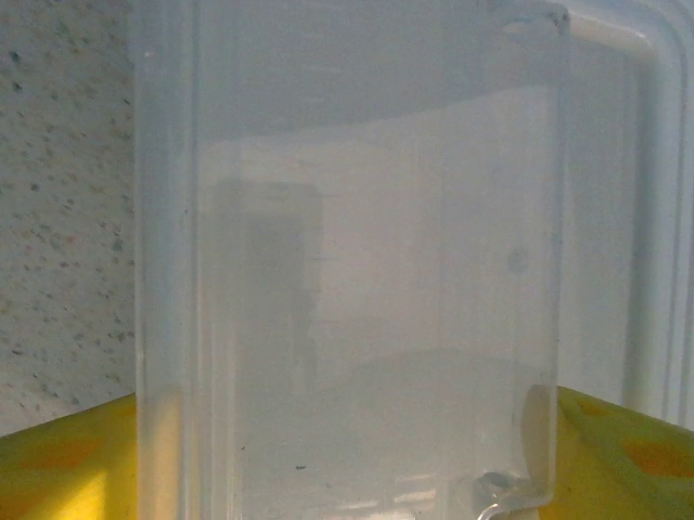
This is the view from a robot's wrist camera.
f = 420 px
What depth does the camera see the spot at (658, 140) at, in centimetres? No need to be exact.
24
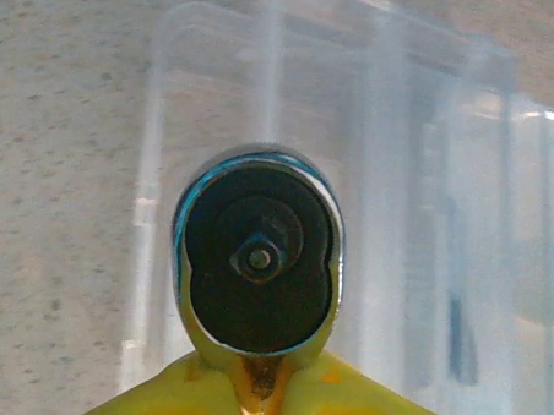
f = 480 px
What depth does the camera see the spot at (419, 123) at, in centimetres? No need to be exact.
37
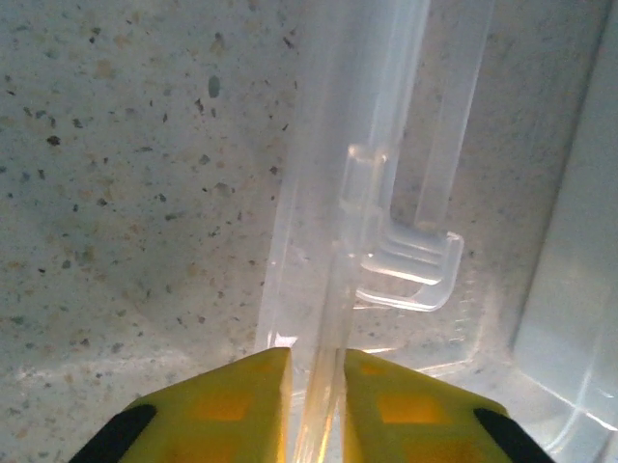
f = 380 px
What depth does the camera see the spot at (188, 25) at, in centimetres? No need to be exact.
9
